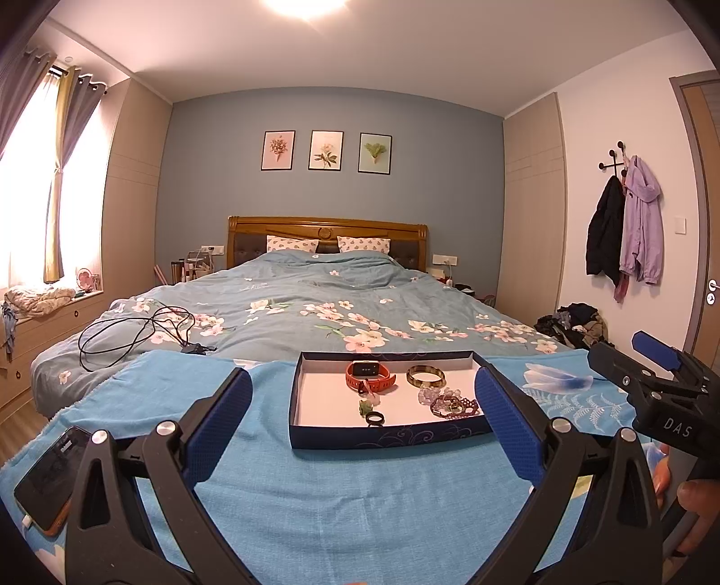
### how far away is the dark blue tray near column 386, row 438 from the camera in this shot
Depth: 0.25 meters.

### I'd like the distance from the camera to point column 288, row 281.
Roughly 1.36 meters from the viewpoint.

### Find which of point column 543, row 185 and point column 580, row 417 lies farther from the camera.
Point column 543, row 185 sits farther back.

